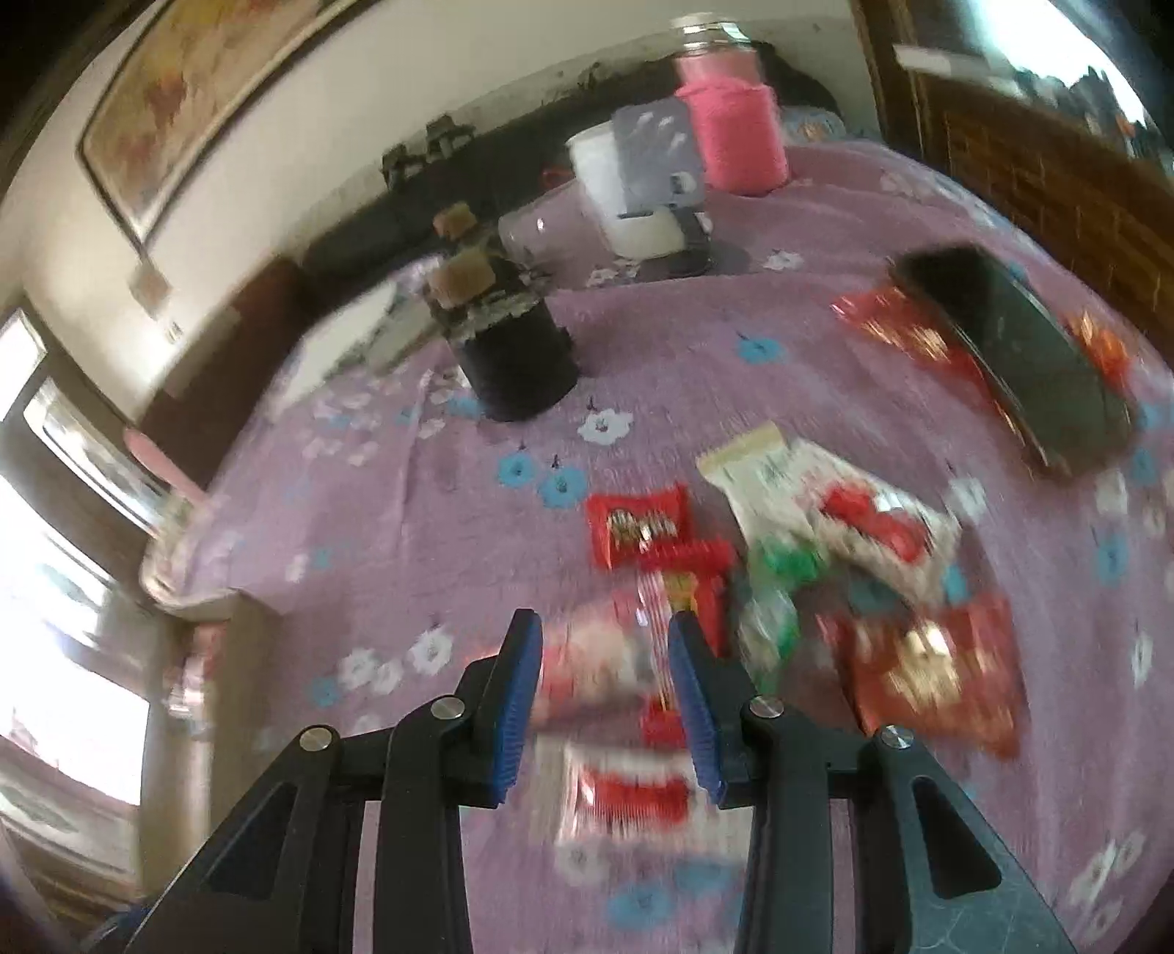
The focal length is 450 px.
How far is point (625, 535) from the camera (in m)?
0.16
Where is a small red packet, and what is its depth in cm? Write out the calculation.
Position in the image: (625, 525)
Endpoints: (590, 533), (691, 519)
Apparent span = √((691 - 590)² + (533 - 519)²) = 102 px
Physical span ≈ 3.8 cm
Distance = focal length × physical span / apparent span = 450 × 3.8 / 102 = 16.8 cm
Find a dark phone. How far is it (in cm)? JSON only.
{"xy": [952, 282], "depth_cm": 16.5}
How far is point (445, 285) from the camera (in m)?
0.20
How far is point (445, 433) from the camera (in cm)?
26.3
